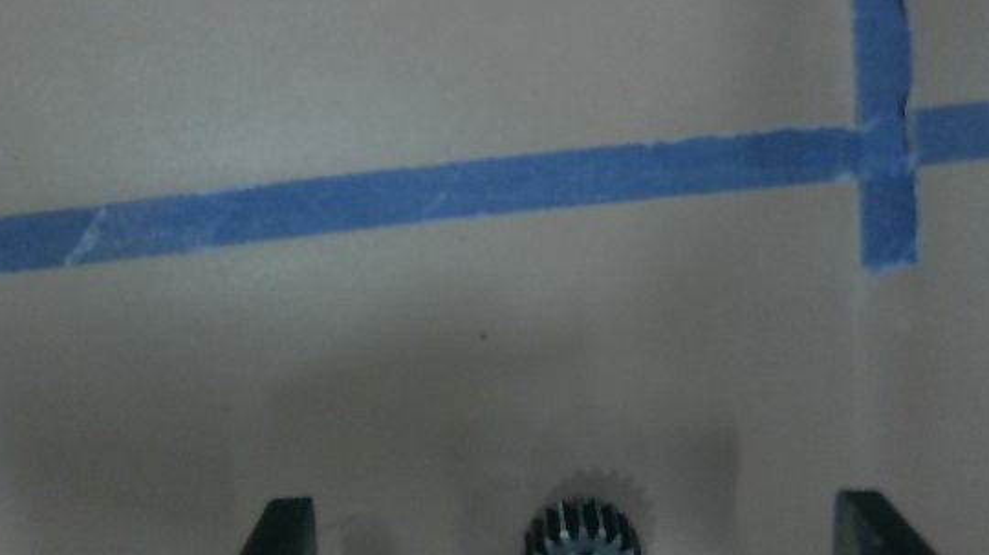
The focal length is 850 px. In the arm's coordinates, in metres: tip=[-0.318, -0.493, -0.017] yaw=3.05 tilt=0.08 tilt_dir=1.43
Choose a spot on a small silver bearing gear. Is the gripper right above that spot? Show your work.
Small silver bearing gear: at (581, 552)
Spot straight below the gripper: (568, 510)
Offset right in the picture ≈ 0.002 m
Offset up in the picture ≈ 0.000 m
Picture right, in the arm's axes = (cos(yaw), sin(yaw)) = (cos(3.05), sin(3.05)) = (-0.996, 0.091)
Picture up, in the arm's axes = (-sin(yaw), cos(yaw)) = (-0.091, -0.996)
Move = offset right · picture right + offset up · picture up = 0.002 · (-0.996, 0.091) + 0.000 · (-0.091, -0.996) = (-0.002, 0.000) m
Target = tip + move = (-0.318, -0.493) + (-0.002, 0.000) = (-0.320, -0.493) m
Distance to move = √((-0.002)² + 0.000²) = 0.002 m
Lined up (within 0.02 m)? 0.002 < 0.02, so yes
